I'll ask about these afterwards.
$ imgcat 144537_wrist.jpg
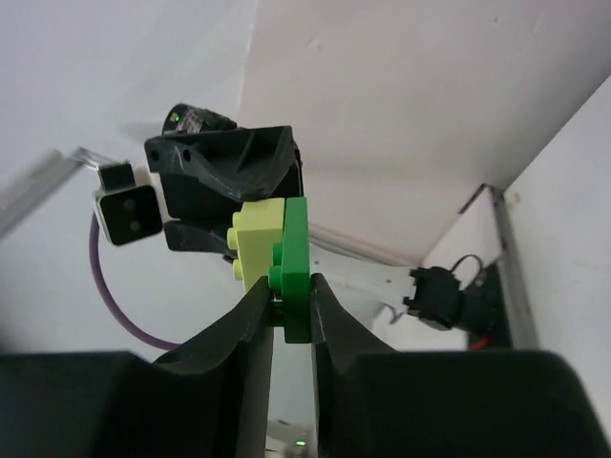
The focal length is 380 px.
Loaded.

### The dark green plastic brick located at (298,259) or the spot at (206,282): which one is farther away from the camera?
The spot at (206,282)

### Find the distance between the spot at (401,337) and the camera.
37.9 in

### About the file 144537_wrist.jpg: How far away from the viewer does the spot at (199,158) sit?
8.8 in

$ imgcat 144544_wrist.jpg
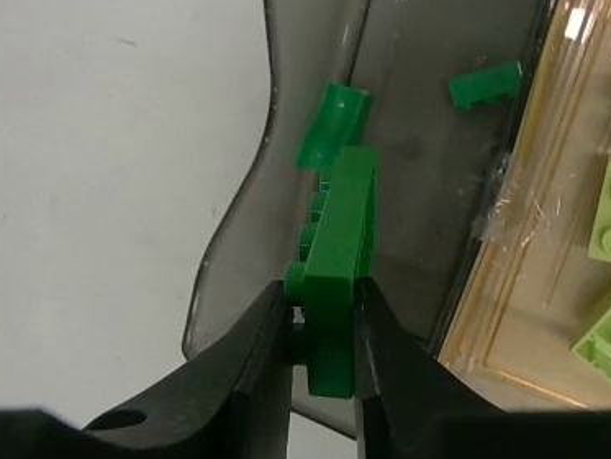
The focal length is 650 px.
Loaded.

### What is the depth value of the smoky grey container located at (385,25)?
9.1 in

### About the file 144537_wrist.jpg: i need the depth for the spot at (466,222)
32.1 in

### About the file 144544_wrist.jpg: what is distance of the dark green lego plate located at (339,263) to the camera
5.1 in

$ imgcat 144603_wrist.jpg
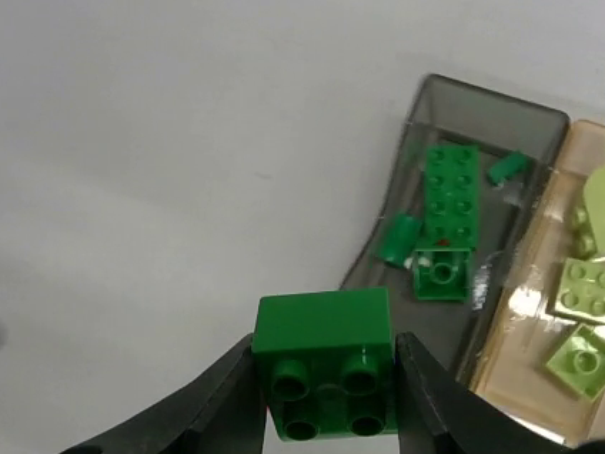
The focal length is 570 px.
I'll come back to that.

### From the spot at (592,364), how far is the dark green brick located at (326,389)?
8.9 in

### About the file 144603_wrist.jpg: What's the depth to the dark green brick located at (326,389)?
5.1 in

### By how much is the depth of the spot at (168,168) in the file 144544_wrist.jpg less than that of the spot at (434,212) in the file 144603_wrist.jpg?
2.0 in

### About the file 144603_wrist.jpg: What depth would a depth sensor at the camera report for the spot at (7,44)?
18.2 in

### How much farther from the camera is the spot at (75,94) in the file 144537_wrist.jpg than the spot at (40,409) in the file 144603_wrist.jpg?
19.0 in

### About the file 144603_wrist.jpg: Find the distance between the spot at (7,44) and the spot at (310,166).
10.4 in

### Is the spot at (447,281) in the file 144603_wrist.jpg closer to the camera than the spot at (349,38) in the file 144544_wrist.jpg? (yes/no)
No

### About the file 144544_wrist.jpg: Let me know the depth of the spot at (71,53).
11.5 in

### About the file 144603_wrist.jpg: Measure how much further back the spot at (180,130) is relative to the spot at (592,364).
4.6 in

